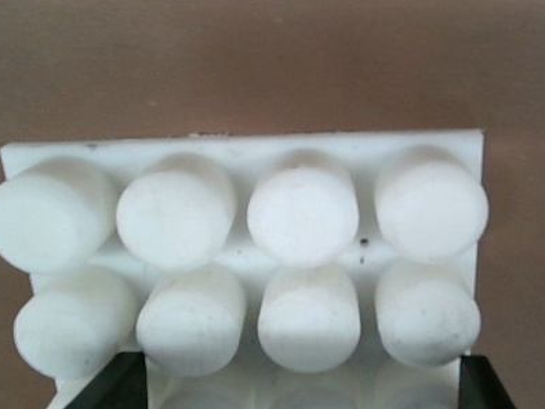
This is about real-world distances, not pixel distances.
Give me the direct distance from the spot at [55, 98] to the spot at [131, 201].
That's roughly 0.039 m.
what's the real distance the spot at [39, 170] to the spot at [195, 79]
Looks like 0.043 m.
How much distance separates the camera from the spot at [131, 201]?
Approximately 0.131 m.
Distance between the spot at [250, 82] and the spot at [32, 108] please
About 0.058 m, straight-line.
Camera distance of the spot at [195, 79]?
The camera is 0.140 m from the spot at [195, 79].
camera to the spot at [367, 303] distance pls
Maybe 0.149 m.
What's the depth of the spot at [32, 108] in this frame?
Its depth is about 0.148 m.
